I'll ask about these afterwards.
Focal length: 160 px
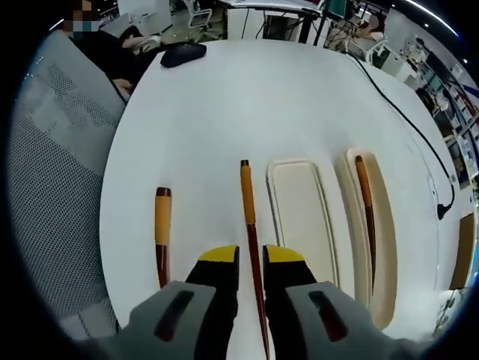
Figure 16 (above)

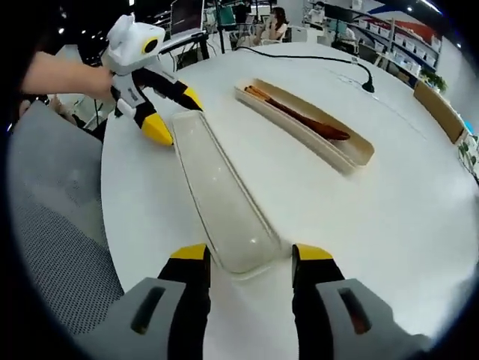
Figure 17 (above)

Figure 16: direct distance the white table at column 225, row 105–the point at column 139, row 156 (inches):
5.0
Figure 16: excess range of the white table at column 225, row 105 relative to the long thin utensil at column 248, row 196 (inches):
1.9
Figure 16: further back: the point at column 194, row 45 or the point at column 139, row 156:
point at column 194, row 45
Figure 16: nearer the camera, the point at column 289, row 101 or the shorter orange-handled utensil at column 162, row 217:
shorter orange-handled utensil at column 162, row 217
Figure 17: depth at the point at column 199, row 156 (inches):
7.1
